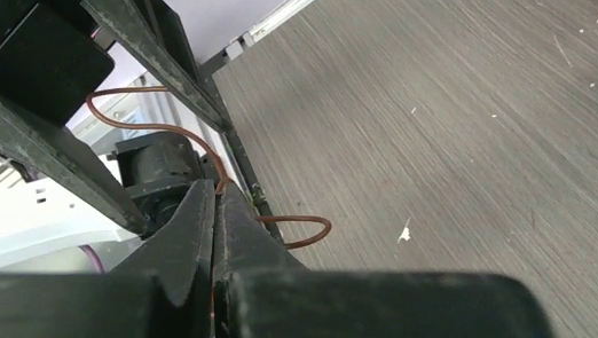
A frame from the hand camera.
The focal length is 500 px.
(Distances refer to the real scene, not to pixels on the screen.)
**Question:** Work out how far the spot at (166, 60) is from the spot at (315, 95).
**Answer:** Approximately 0.385 m.

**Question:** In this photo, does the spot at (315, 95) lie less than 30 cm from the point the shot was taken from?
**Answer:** No.

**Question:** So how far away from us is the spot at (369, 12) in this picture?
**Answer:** The depth is 0.565 m.

